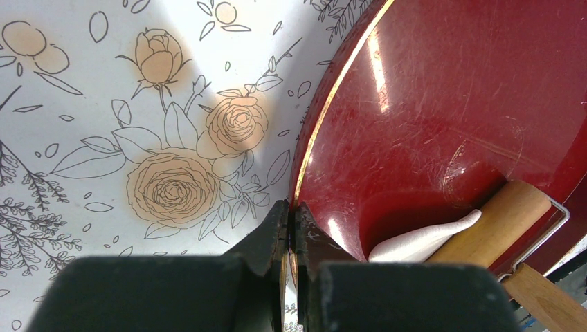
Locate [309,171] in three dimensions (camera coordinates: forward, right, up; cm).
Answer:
(14.6, 0.7, -0.1)

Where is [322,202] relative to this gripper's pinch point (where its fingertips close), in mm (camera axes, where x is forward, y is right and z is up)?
(9, 17, 1)

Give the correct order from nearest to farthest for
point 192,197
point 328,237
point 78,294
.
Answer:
point 78,294 → point 328,237 → point 192,197

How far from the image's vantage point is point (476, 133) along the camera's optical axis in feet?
0.595

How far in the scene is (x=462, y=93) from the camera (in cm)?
16.2

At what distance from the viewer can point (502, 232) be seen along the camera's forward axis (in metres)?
0.194

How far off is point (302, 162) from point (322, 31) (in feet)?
0.185

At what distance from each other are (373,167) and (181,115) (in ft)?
0.331

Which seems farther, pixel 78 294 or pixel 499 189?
pixel 499 189

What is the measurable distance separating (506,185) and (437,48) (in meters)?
0.131

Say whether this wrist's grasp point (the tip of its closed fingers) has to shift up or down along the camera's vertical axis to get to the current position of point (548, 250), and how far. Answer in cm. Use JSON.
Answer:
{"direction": "down", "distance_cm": 5.3}

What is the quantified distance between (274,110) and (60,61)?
0.258 ft

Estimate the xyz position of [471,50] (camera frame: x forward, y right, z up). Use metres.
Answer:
(0.151, 0.090, 0.061)

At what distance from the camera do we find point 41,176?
11.2cm

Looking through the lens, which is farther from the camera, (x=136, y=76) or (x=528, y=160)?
(x=528, y=160)

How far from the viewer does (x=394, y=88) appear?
145 millimetres

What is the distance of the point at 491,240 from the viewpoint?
0.193 metres

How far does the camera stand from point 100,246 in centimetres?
13.4

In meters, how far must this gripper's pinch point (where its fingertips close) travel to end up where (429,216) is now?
0.108

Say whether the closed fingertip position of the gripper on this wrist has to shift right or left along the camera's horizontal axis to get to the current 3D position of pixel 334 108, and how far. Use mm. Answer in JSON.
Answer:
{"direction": "right", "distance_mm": 20}

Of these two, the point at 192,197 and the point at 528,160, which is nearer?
the point at 192,197

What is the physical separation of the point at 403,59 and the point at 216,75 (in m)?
0.086

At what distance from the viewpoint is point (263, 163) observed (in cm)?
14.5

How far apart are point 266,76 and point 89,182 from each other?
84 mm

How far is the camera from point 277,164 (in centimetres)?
14.8

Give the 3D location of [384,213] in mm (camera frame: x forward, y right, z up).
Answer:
(184, 55, -27)

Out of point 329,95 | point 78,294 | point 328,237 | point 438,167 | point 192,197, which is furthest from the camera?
point 438,167
